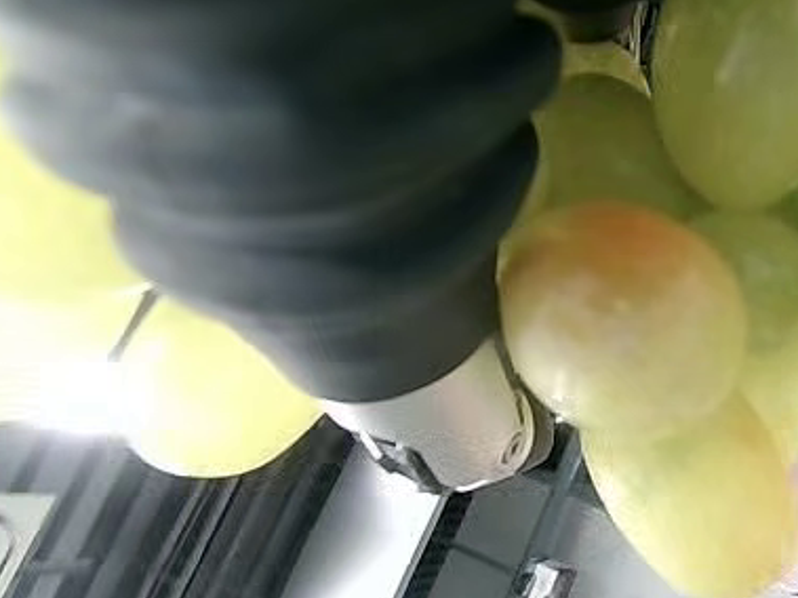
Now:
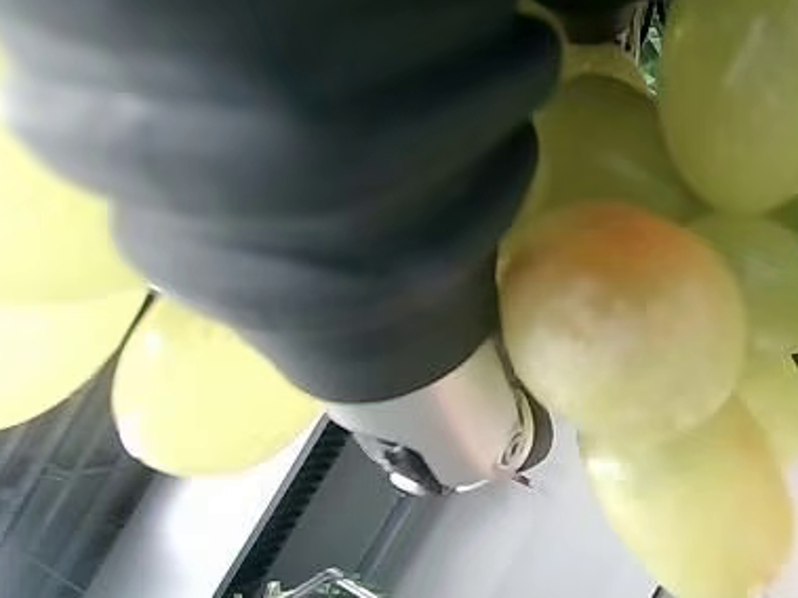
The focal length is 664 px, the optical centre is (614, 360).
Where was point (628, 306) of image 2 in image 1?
moved
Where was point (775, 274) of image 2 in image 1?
moved
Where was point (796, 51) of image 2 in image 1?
moved
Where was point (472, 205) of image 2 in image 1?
on the gripper
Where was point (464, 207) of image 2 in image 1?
on the gripper
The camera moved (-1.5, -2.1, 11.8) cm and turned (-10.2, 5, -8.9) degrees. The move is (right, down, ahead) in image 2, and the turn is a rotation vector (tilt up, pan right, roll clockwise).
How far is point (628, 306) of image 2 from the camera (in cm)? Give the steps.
In image 1: it moved, so can't triangulate
Estimated depth: about 7.0 cm
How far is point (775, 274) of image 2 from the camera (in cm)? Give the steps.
In image 1: it moved, so can't triangulate
Estimated depth: about 8.6 cm
